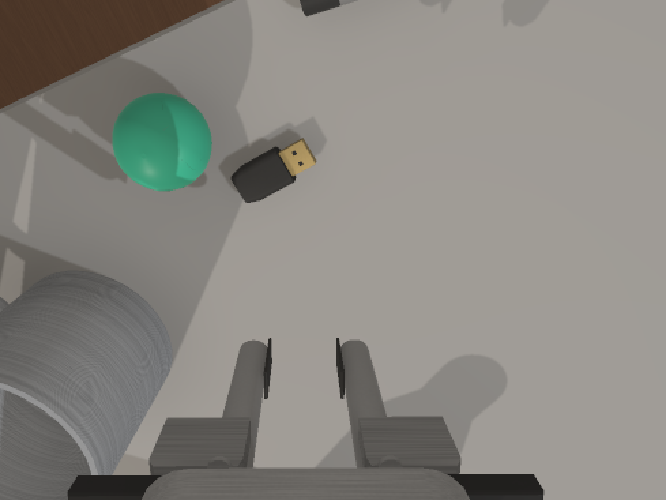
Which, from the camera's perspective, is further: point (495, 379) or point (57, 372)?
point (495, 379)

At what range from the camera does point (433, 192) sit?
23.0 centimetres

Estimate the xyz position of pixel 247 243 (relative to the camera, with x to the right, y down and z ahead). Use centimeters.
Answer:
(-4.2, -0.3, 24.8)

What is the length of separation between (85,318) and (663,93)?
260mm

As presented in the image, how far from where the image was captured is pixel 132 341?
9.67 inches

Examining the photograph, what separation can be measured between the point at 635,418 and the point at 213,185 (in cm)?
24.3

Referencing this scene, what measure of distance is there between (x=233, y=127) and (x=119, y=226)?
0.080 m

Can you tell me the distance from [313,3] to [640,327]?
0.677 ft

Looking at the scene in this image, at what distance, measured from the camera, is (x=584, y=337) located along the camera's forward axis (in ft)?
0.838

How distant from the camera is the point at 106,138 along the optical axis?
230 mm

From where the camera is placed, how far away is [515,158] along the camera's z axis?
221 millimetres

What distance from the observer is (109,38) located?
0.882m

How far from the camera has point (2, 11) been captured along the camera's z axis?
0.874 metres

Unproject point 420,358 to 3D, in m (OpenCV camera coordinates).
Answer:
(0.045, 0.056, 0.269)

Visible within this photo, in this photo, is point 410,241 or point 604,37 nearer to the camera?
point 604,37

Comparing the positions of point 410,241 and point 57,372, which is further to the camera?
point 410,241

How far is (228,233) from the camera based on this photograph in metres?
0.247

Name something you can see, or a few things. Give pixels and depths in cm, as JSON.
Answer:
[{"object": "mug", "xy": [44, 358], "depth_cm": 20.5}, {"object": "plug", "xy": [273, 170], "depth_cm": 22.2}, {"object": "ball", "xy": [162, 142], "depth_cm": 19.0}]
